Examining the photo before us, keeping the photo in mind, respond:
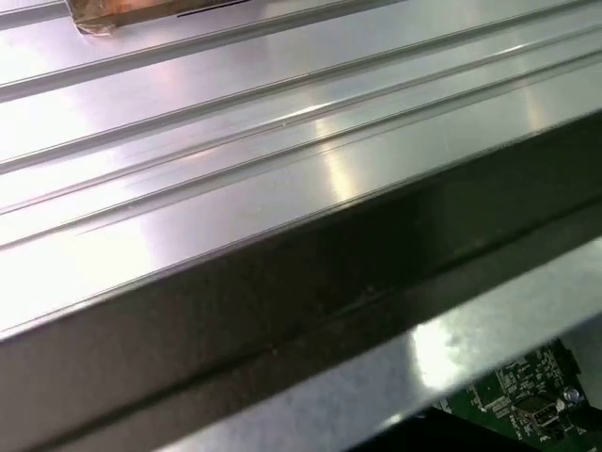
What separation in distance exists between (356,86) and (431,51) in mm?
58

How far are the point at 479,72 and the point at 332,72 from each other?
0.10 meters

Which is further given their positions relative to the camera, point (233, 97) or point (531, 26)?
point (531, 26)

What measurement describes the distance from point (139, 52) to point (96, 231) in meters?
0.10

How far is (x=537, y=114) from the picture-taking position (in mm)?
241

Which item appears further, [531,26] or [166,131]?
[531,26]

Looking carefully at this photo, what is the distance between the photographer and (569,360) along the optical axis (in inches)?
7.72

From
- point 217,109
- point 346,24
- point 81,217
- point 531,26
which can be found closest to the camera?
point 81,217

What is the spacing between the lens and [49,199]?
0.611 feet

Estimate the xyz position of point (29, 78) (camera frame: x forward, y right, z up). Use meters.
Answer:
(0.193, -0.141, 0.079)

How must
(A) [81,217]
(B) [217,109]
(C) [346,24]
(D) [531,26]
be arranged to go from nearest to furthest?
(A) [81,217] → (B) [217,109] → (C) [346,24] → (D) [531,26]

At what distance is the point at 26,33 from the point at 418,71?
0.22 metres

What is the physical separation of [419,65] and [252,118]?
0.369ft

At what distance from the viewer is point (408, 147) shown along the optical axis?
0.734 ft

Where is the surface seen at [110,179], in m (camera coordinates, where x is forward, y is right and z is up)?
(0.193, -0.098, 0.026)

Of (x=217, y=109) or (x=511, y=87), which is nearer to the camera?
(x=217, y=109)

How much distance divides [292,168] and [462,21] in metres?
0.15

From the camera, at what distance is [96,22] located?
197 mm

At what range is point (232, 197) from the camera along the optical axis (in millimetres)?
204

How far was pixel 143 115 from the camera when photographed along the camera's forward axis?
201 mm

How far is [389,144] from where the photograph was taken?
22.2 cm

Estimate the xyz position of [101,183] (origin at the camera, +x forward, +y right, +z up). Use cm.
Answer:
(19.2, -10.2, 2.4)

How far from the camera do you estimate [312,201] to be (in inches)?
8.27
